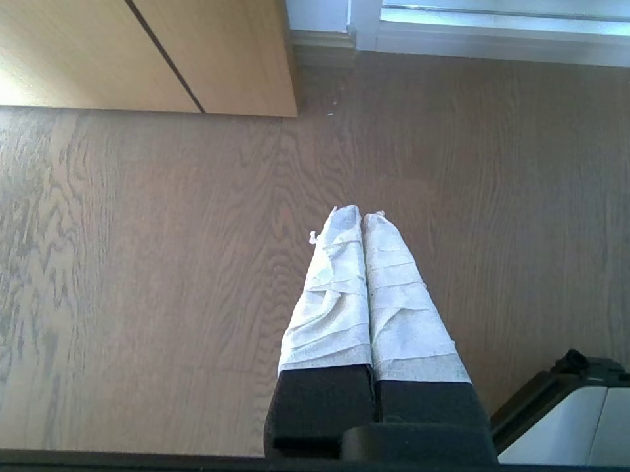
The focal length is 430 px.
the surface at x=210, y=44 range from camera = 520mm
the surface at x=601, y=403 depth from viewpoint = 392mm
measured depth of the surface at x=218, y=86 = 626mm
viewer distance to the surface at x=414, y=145 = 715mm
depth reading for the surface at x=55, y=88 = 657mm
distance the surface at x=55, y=88 to the surface at x=218, y=86 = 263mm
